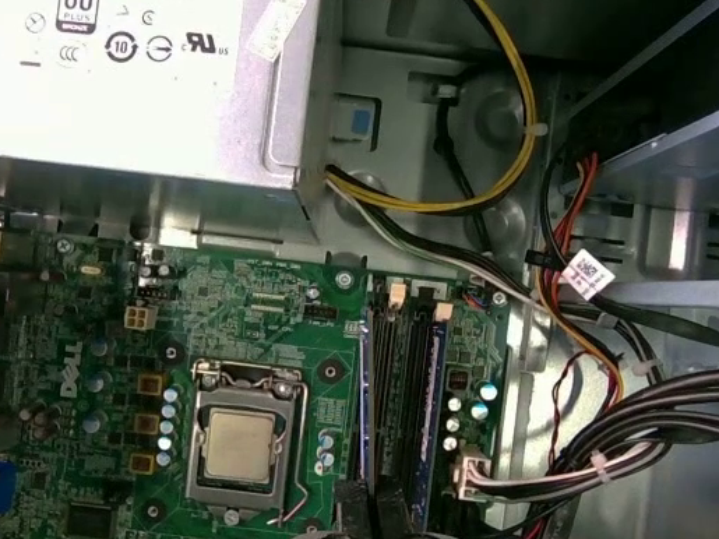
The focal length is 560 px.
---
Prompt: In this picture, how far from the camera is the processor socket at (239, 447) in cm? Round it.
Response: 25

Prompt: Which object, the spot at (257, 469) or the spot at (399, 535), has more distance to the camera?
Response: spot at (257, 469)

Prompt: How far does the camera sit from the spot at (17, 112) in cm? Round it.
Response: 12

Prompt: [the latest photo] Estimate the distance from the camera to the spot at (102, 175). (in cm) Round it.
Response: 13

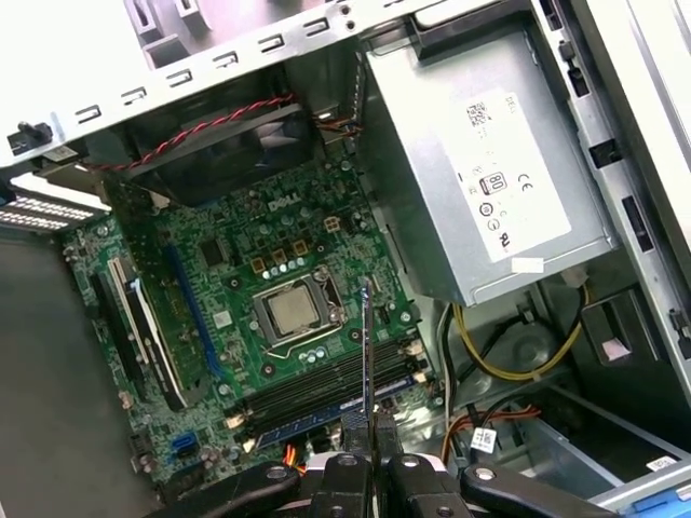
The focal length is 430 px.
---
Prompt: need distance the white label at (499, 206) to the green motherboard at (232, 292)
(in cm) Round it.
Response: 22

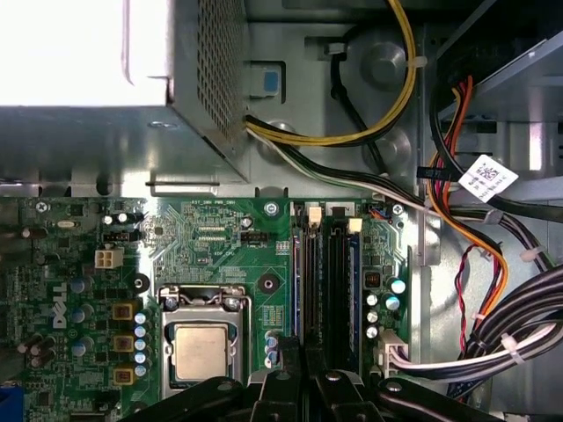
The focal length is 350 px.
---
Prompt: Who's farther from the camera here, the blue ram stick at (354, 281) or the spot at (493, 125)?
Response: spot at (493, 125)

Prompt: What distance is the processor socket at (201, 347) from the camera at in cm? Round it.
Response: 19

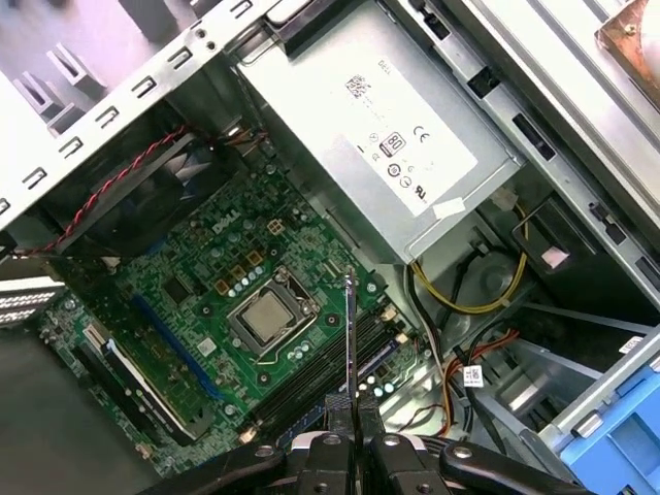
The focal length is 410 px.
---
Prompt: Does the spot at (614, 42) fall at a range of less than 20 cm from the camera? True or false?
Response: false

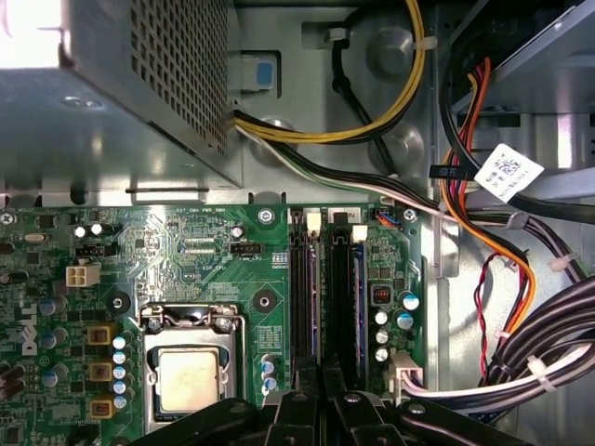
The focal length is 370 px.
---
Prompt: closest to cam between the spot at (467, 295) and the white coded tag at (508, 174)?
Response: white coded tag at (508, 174)

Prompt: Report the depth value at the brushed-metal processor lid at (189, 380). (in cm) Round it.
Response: 18

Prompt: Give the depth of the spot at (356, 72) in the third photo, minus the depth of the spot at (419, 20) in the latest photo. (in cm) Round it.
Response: 7

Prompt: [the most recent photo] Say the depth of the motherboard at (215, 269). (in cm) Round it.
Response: 19

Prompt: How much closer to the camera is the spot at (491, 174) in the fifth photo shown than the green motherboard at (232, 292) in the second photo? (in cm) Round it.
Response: 23

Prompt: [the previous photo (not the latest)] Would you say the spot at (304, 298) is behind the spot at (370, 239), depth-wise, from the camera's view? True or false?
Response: true

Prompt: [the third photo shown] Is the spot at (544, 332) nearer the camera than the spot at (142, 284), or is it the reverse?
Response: spot at (544, 332)

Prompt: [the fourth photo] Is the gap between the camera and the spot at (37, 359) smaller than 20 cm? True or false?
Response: false

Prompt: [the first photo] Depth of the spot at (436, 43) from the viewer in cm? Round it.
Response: 26

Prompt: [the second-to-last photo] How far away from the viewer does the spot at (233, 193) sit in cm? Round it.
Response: 35

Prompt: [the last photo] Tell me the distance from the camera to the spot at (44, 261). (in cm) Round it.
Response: 19

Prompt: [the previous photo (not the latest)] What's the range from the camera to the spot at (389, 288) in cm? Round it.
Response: 35

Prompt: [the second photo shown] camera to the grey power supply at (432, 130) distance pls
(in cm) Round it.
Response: 21

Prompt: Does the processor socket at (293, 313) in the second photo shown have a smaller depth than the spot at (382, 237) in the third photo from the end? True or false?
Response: false

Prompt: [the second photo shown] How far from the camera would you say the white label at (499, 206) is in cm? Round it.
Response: 21

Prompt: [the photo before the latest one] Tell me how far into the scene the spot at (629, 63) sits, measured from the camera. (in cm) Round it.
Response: 38

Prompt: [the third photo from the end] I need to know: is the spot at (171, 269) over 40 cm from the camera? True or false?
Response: false

